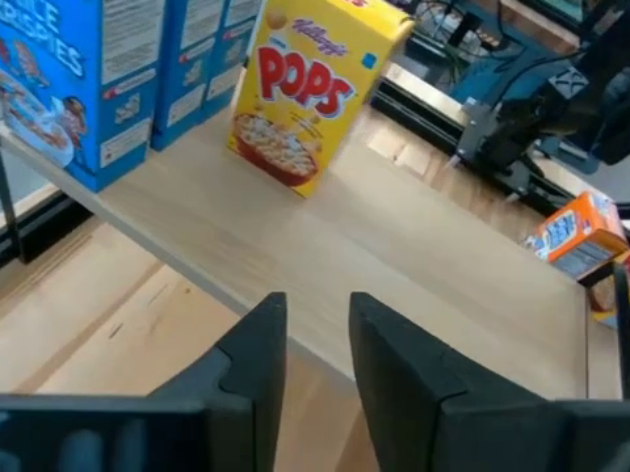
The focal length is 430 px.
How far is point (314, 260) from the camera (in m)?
0.271
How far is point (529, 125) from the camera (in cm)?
59.8
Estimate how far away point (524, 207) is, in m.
0.663
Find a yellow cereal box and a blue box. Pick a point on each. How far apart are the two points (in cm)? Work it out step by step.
Yellow cereal box: pixel (327, 39), depth ≈ 22.6 cm
Blue box: pixel (181, 63), depth ≈ 23.6 cm
Gap across the image ≈ 8.1 cm
Depth gap = 23.6 − 22.6 = 1.0 cm
Total distance = √(gap across the image² + depth gap²) = √(8.1² + 1.0²) = 8.2 cm
